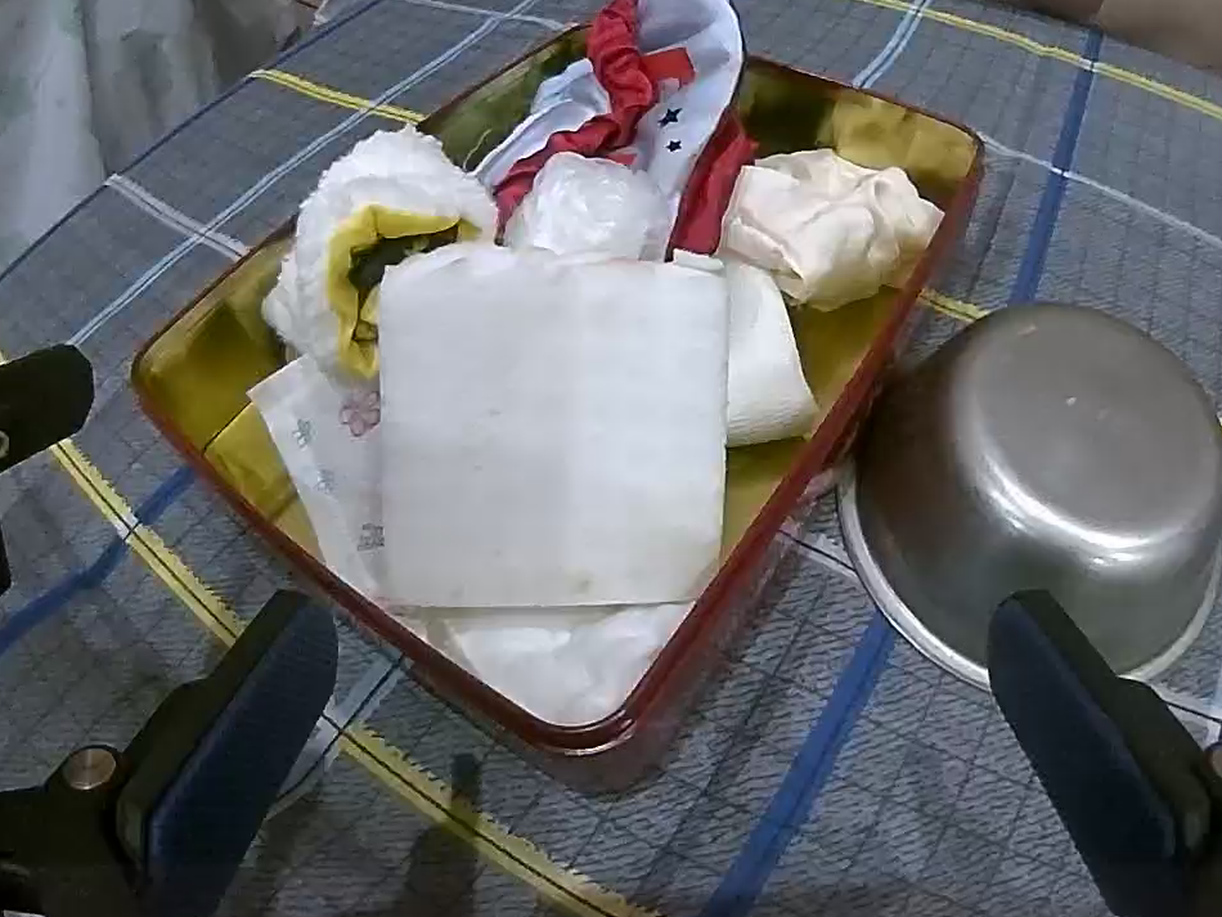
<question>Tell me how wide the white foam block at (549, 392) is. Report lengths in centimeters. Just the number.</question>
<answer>7</answer>
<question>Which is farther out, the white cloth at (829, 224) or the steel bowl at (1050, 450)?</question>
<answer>white cloth</answer>
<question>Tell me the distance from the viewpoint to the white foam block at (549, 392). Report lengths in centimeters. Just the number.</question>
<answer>15</answer>
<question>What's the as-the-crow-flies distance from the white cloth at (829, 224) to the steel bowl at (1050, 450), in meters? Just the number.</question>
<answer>0.09</answer>
